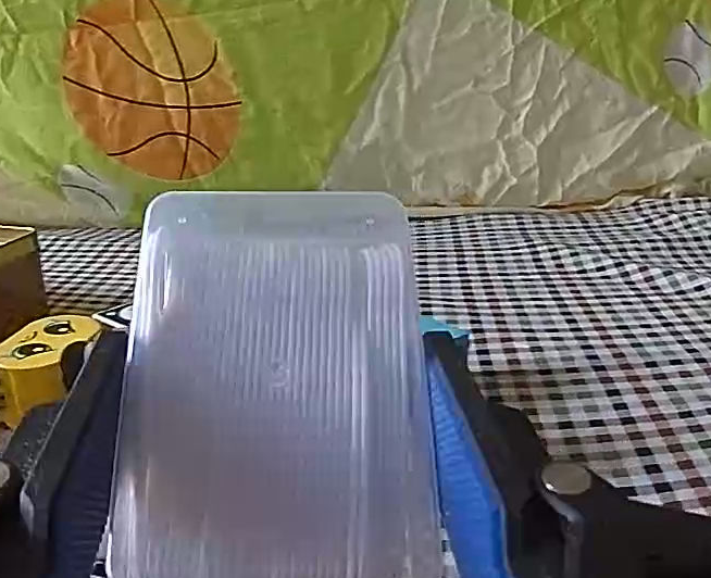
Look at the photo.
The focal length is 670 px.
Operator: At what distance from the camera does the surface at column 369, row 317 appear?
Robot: About 11.8 centimeters.
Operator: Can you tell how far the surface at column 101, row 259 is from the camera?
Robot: Its depth is about 48.9 centimeters.
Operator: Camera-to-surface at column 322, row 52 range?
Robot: 51.1 centimeters, roughly.
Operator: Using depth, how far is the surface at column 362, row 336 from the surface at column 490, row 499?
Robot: Somewhere around 4.4 centimeters.
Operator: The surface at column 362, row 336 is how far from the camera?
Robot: Close to 11.7 centimeters.
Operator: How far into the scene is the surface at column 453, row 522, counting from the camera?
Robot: About 9.3 centimeters from the camera.
